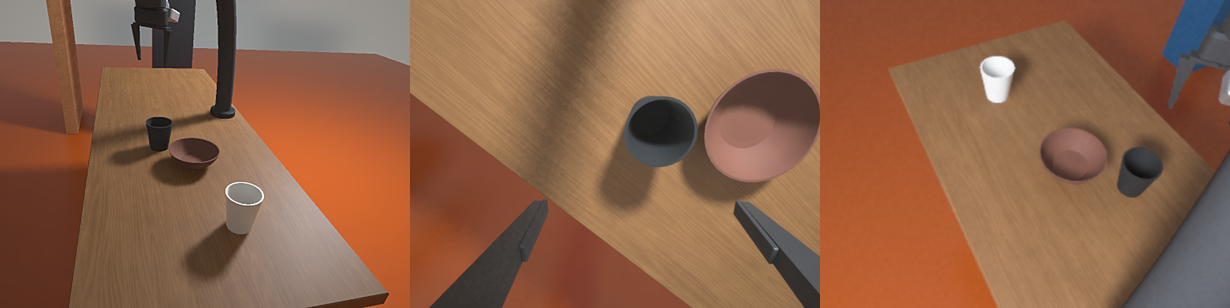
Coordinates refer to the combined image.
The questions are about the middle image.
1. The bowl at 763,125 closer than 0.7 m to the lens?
yes
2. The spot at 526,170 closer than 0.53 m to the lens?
yes
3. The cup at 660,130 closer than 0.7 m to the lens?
yes
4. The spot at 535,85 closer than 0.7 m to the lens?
yes
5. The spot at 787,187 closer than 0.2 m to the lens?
no
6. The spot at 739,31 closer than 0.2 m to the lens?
no
